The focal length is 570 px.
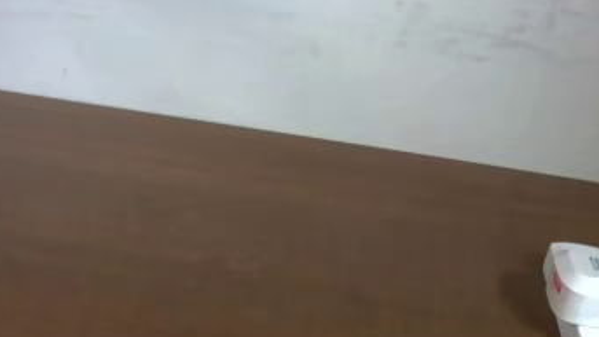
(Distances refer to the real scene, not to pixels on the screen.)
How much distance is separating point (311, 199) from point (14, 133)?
0.298m

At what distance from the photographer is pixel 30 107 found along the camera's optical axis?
647mm

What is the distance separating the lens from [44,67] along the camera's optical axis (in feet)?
2.174

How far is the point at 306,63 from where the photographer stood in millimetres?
604

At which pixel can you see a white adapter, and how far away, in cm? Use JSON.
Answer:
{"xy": [594, 271], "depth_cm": 33.1}

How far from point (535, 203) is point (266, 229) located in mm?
270

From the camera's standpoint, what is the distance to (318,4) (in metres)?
0.576

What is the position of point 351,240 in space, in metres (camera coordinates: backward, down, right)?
(-0.453, 0.058, 0.043)

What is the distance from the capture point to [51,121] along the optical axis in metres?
0.618

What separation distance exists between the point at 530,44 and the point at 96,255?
43.6cm

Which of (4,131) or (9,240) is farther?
(4,131)

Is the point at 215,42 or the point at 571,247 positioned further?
the point at 215,42

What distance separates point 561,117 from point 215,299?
408 millimetres

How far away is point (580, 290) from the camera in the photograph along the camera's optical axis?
0.322 metres

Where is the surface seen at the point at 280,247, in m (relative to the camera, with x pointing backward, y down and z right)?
(-0.439, 0.061, -0.014)

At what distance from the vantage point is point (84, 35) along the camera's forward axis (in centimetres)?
63.8

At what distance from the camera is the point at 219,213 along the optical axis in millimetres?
476

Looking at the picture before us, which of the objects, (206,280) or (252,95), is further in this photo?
(252,95)
